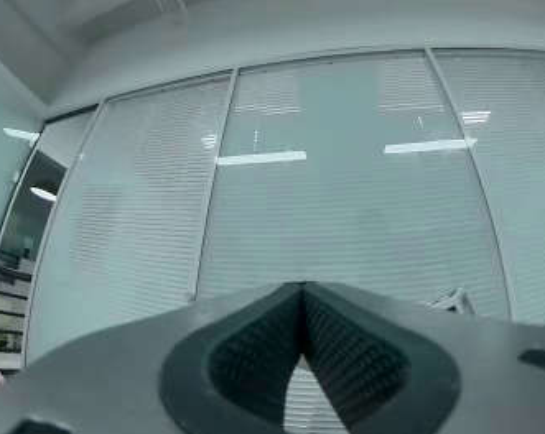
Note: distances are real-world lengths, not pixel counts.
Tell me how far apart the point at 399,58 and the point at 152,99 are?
1485 mm

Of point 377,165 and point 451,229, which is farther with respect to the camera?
point 377,165

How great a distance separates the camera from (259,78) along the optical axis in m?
1.181

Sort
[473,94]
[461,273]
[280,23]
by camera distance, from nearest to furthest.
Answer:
[461,273], [473,94], [280,23]

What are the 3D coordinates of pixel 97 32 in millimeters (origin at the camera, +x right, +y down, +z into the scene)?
(-1986, -1883, 1940)

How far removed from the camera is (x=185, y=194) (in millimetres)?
1083

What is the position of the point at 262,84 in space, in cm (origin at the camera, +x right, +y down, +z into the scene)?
(-6.1, -67.8, 115.8)

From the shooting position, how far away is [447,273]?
0.716m

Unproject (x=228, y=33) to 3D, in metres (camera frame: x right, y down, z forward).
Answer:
(-0.327, -1.209, 1.365)

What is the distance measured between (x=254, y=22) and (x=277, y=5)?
246mm

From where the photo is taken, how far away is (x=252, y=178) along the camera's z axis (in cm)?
101.3

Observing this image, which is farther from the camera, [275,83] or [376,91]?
[275,83]

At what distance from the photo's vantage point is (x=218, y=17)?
148.5 cm

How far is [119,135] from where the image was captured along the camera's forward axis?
135.9 cm

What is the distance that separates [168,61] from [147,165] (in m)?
0.825

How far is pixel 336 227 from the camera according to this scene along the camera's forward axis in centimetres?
86.3

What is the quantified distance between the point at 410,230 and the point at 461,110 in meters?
0.608

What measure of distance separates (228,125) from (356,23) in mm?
978

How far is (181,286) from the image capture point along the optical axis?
0.953 m

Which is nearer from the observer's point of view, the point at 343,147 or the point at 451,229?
the point at 451,229

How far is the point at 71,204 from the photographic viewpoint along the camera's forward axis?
1285 mm

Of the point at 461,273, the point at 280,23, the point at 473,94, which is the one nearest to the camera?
the point at 461,273

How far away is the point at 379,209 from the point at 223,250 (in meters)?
0.592
